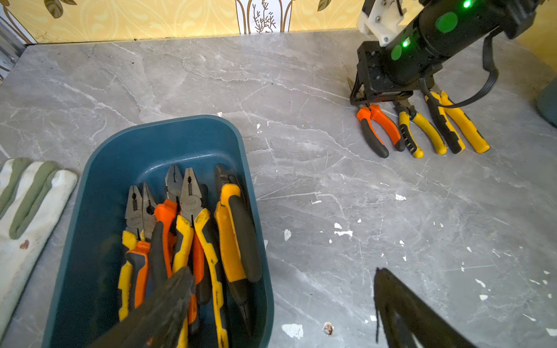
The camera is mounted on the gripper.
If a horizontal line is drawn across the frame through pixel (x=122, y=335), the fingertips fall above it.
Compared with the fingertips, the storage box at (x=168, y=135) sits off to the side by 14 cm left.
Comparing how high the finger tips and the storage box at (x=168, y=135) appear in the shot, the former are lower.
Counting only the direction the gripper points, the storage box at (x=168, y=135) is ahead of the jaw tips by 17 cm.
